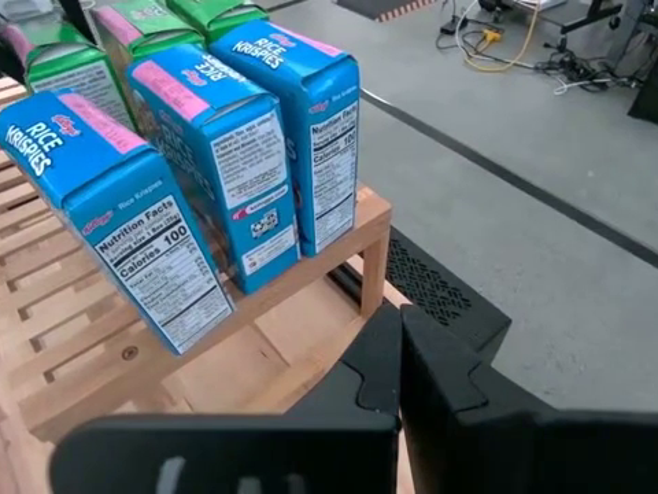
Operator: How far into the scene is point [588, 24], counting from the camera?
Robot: Estimated at 2.737 m.
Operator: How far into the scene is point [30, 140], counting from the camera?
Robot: Estimated at 0.177 m.
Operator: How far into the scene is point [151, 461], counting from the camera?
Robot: Estimated at 0.035 m.
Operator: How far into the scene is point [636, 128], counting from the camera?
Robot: Estimated at 2.122 m.
